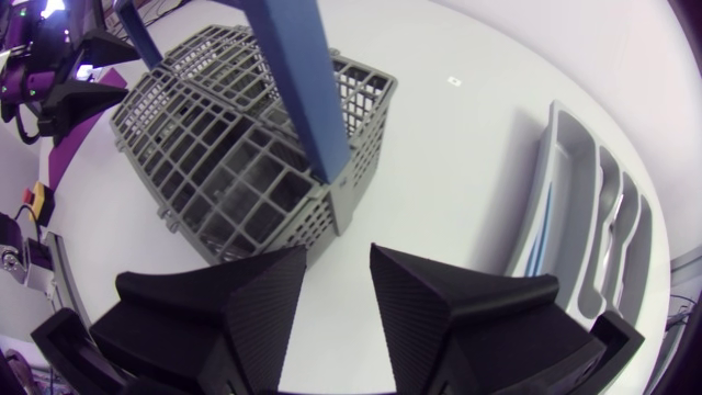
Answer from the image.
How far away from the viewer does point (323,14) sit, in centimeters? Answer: 39.5 centimeters
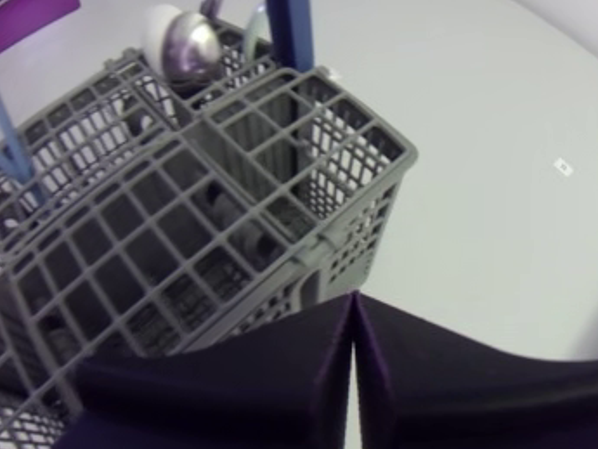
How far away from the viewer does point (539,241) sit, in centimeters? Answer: 25.6 centimeters
